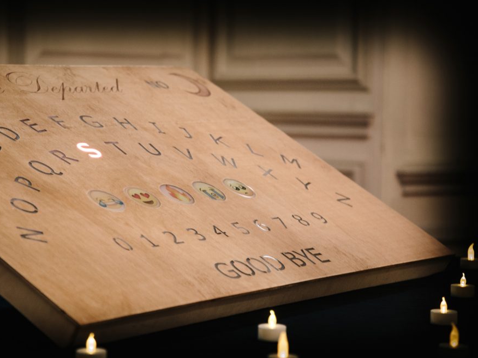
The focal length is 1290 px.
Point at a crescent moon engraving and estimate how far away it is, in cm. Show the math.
Location: (196, 84)
Endpoints: (172, 72), (209, 95)
Apparent size = sqrt((209 - 172)^2 + (95 - 72)^2) = 44 px
Physical size ≈ 7.4 cm
Distance from the camera = focal length * physical size / apparent size = 1290 * 7.4 / 44 = 217.0 cm
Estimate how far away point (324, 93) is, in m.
2.640
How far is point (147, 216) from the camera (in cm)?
169.5
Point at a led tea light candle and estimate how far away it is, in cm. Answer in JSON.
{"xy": [453, 346], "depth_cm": 149.6}
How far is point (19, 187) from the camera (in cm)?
166.0
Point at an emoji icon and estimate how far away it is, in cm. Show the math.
Location: (107, 200)
Endpoints: (88, 192), (124, 208)
Apparent size = sqrt((124 - 88)^2 + (208 - 192)^2) = 39 px
Physical size ≈ 5.3 cm
Distance from the camera = focal length * physical size / apparent size = 1290 * 5.3 / 39 = 175.3 cm
